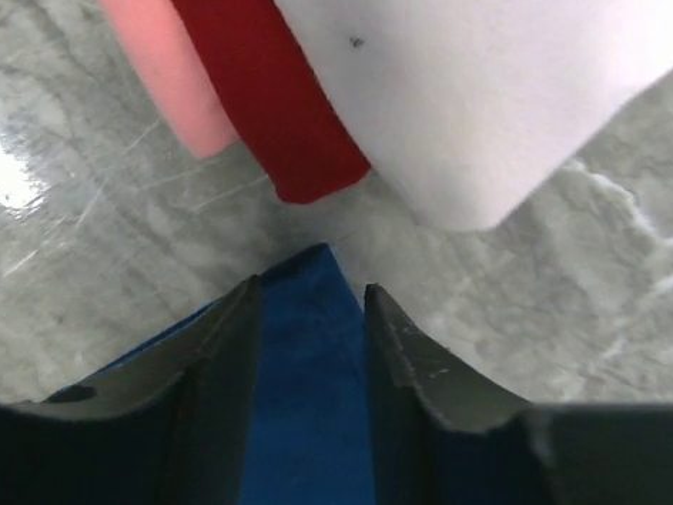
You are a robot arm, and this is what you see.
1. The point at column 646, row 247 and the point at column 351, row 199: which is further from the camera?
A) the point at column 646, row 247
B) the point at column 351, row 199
A) the point at column 646, row 247
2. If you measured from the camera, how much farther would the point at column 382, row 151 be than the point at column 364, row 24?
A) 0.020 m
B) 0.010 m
A) 0.020 m
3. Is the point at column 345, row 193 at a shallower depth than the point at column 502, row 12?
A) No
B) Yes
A) No
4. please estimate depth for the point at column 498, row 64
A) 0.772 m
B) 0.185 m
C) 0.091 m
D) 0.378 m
C) 0.091 m
